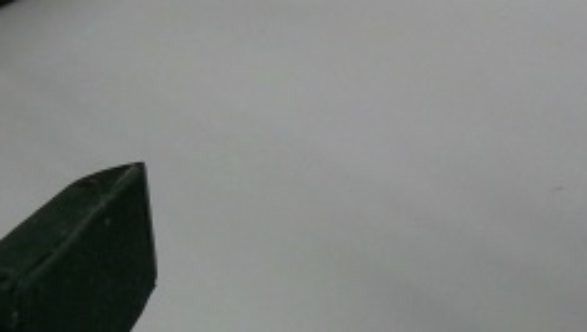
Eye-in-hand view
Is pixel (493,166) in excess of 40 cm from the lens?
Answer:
no
